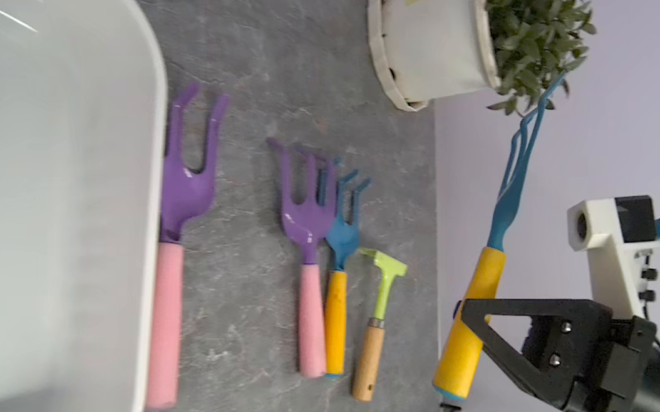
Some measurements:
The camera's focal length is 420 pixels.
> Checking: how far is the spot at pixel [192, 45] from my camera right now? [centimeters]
About 33.8cm
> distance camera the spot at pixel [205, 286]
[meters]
About 0.322m
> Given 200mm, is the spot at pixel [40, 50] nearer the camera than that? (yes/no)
No
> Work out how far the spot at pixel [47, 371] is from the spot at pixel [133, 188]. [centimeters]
About 10.7cm
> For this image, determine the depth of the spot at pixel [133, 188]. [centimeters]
About 23.0cm
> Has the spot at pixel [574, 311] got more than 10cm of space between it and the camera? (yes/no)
Yes
